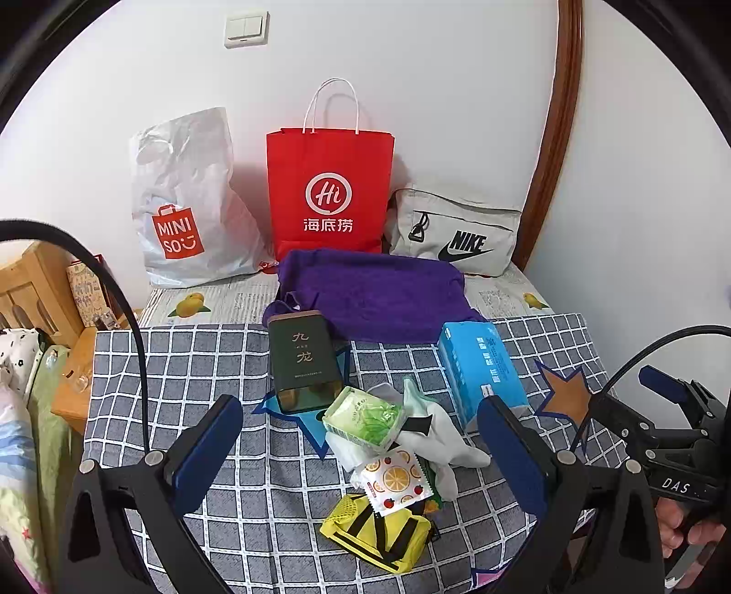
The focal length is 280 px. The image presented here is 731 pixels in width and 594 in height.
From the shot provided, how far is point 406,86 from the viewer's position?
1.492ft

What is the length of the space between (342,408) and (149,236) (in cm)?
44.7

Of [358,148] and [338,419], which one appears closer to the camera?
[338,419]

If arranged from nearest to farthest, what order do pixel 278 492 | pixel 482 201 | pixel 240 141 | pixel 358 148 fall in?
pixel 278 492, pixel 358 148, pixel 240 141, pixel 482 201

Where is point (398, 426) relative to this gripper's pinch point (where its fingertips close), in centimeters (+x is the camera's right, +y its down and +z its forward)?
(3.8, 7.4, 13.4)

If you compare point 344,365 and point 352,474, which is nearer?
point 352,474

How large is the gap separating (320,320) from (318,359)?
0.066 m

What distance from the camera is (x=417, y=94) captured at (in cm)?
47.2

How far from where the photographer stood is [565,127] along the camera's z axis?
485mm

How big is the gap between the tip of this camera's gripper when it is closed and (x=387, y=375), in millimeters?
270

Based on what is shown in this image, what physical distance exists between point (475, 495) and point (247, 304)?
46.5 cm

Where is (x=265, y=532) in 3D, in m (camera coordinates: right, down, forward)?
(-0.100, 0.226, 0.219)

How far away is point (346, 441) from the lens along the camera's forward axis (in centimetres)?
28.0

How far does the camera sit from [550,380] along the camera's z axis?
409 millimetres

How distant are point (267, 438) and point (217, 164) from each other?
16.03 inches

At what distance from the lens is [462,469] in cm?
29.6

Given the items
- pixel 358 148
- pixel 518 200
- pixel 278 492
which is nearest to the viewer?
pixel 278 492

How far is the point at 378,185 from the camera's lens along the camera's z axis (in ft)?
1.572

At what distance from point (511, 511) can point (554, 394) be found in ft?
0.748

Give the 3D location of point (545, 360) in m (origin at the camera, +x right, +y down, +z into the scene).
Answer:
(0.350, 0.081, 0.443)

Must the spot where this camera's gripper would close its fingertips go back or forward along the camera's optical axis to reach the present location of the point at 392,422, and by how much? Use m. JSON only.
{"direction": "forward", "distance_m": 0.131}

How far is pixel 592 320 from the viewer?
56.1 cm

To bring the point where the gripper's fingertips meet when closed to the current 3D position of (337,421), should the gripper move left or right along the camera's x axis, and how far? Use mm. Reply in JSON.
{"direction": "left", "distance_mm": 23}

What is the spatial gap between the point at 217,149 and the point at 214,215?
11.1cm

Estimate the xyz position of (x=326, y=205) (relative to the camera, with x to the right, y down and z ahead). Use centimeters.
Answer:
(-6.4, -21.0, 49.7)

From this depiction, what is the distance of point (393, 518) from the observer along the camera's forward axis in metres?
0.240

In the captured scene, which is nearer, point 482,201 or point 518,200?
point 482,201
